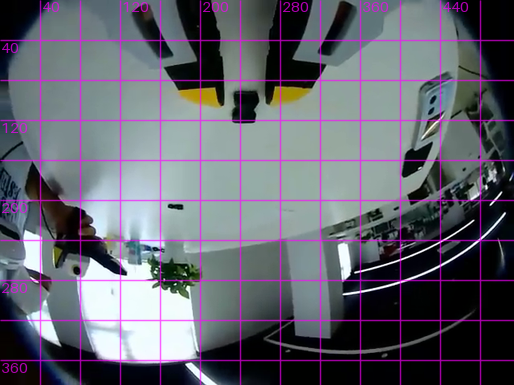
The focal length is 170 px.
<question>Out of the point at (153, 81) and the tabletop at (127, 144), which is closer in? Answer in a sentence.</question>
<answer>Measured from the camera, the closer of the point at (153, 81) and the tabletop at (127, 144) is the point at (153, 81).</answer>
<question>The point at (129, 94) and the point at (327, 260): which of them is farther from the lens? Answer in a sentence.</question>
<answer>Seen from the camera, of the point at (129, 94) and the point at (327, 260) the further one is the point at (327, 260).</answer>
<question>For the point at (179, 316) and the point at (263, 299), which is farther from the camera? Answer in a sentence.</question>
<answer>Between the point at (179, 316) and the point at (263, 299), the object deeper in the scene is the point at (263, 299).</answer>
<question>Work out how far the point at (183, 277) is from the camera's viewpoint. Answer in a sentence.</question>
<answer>Judging by eye, the point at (183, 277) is 89 centimeters from the camera.</answer>
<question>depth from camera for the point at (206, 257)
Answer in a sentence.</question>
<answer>From where the picture was taken, the point at (206, 257) is about 239 centimeters away.</answer>
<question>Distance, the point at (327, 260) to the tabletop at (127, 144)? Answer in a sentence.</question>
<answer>A straight line from the point at (327, 260) to the tabletop at (127, 144) would be 303 centimeters long.</answer>
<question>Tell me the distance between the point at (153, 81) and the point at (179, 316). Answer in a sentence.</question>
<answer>The point at (153, 81) and the point at (179, 316) are 277 centimeters apart.</answer>
